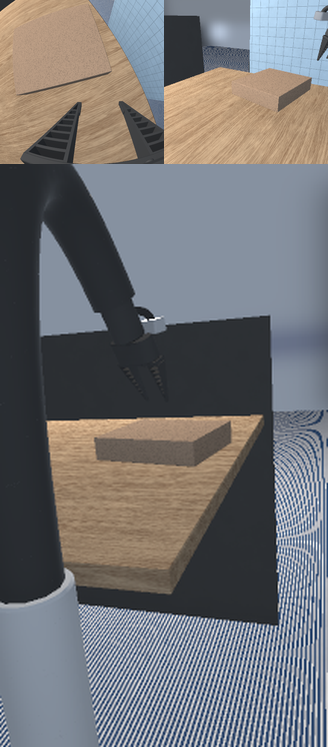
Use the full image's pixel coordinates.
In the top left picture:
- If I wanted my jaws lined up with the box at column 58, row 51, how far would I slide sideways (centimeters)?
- Left 8.1 centimeters.
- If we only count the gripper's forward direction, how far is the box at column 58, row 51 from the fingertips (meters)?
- 0.111 meters.
